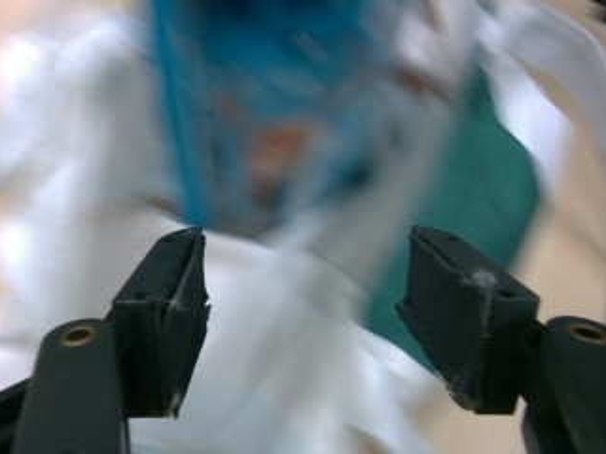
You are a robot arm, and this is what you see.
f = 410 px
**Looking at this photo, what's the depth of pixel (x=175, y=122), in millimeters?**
124 mm

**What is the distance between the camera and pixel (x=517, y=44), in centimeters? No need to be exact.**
36 cm

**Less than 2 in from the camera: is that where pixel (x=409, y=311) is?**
no

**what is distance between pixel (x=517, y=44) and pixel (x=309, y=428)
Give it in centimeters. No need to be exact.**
36 cm

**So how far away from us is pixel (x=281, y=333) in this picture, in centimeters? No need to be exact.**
20 cm

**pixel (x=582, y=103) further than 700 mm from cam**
no

